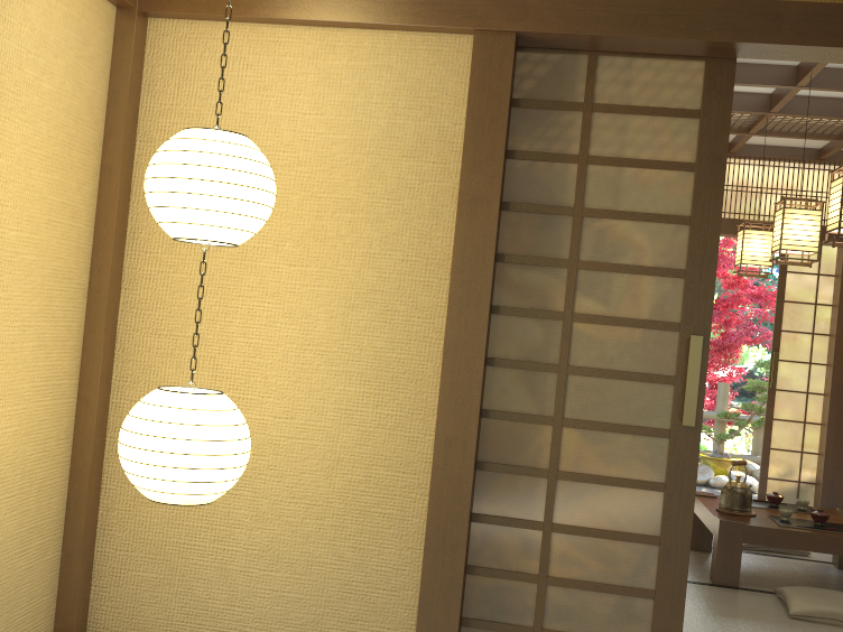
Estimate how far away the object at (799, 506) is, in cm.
601.7
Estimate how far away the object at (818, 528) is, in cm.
533.7
